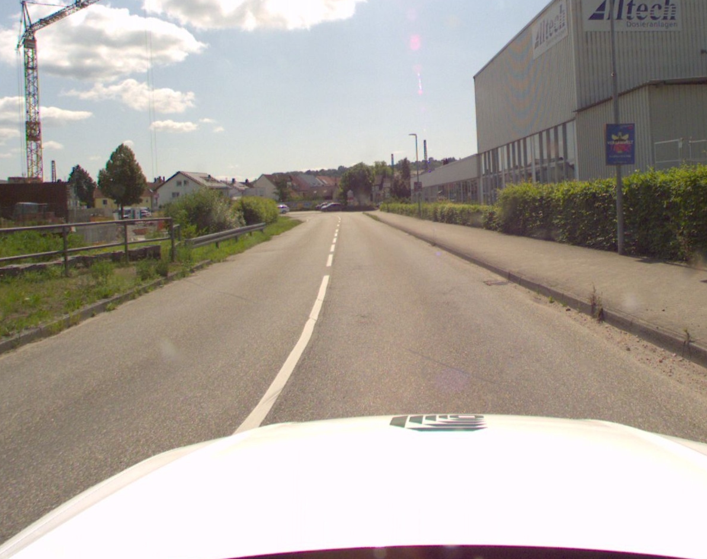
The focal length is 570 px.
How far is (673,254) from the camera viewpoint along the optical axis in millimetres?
10442

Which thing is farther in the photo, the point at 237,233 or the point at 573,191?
the point at 237,233

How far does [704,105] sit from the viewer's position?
594 inches

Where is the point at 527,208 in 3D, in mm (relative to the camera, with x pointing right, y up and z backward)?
(5837, 2296, -18359)

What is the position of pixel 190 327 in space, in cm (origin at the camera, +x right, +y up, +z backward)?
(-205, -57, -799)

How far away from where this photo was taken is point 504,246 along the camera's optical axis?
15.7m

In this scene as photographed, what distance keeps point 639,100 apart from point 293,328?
44.5 ft

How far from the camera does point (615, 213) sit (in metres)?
12.2

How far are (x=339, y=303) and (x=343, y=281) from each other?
2.56 metres

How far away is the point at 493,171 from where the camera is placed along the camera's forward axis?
32934 millimetres

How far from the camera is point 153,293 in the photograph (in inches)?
472

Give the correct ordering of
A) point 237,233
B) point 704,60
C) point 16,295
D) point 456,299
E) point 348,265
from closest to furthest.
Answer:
point 456,299 < point 16,295 < point 348,265 < point 704,60 < point 237,233

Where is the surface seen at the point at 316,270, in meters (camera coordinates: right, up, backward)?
(-0.80, 0.26, -13.88)

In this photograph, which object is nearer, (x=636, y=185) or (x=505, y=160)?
(x=636, y=185)

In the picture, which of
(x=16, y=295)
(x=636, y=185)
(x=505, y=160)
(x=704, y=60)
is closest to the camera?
(x=16, y=295)

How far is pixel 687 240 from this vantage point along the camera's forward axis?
31.4 ft

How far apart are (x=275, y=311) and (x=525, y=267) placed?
5.17m

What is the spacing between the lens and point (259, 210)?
38079 millimetres

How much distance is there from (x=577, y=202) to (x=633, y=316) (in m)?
8.76

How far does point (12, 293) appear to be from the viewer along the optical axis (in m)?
10.4

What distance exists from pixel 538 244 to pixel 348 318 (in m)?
9.35

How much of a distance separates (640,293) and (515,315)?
5.73ft

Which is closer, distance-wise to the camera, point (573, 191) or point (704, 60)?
point (573, 191)
